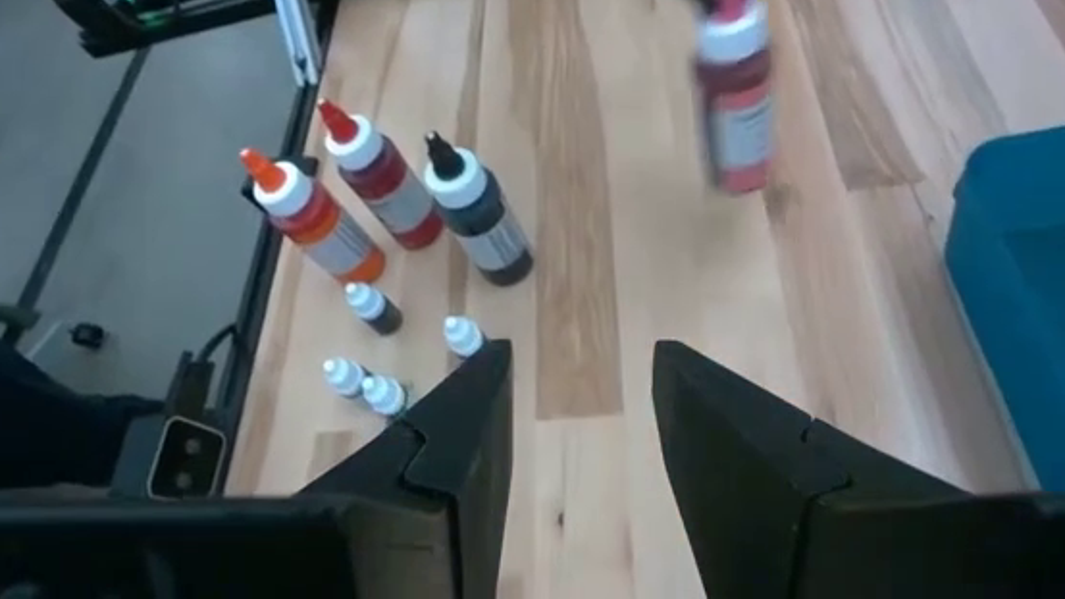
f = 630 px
Determine whether the orange bottle at (x=311, y=216) is narrower than 7 centimetres.
yes
how far away is the orange bottle at (x=311, y=216) from the red squeeze bottle at (x=734, y=33)
(in centimeters) Round it.
approximately 23 centimetres
Depth to the orange bottle at (x=311, y=216), please. (in centimeters) Round it.
approximately 34 centimetres
How far into the scene is the red squeeze bottle at (x=734, y=33), counting from the camera? (in centimeters) Round it.
approximately 25 centimetres
